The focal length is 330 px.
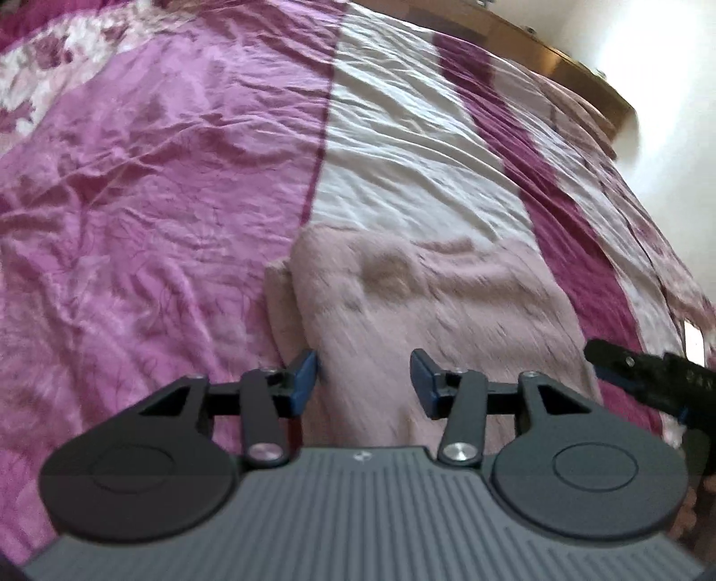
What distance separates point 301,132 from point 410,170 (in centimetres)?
14.2

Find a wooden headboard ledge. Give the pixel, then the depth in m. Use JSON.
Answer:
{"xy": [559, 58], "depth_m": 1.634}

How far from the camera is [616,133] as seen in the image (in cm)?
164.1

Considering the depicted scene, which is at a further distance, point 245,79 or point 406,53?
point 406,53

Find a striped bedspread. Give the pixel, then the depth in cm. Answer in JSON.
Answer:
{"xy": [156, 201], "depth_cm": 24.3}

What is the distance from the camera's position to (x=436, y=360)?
0.19 m

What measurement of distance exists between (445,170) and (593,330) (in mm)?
283

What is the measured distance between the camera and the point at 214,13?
597mm

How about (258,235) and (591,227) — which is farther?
(591,227)

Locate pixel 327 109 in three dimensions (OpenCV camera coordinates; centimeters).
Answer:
(-5.1, -23.6, 43.2)

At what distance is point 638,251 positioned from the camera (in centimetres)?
50.9

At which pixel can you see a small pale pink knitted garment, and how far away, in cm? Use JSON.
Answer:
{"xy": [425, 313], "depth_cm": 21.6}

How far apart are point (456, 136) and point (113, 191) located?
0.48 metres

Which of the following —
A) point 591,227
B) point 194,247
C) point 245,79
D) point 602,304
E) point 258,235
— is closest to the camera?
point 194,247

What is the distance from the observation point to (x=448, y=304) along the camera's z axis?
0.23 metres

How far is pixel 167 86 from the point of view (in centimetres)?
35.4

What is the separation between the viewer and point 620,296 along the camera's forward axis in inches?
15.45

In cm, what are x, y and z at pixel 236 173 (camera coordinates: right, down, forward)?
(-12.5, -10.0, 30.2)

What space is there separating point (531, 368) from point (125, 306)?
0.28m

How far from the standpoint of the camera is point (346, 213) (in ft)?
1.00
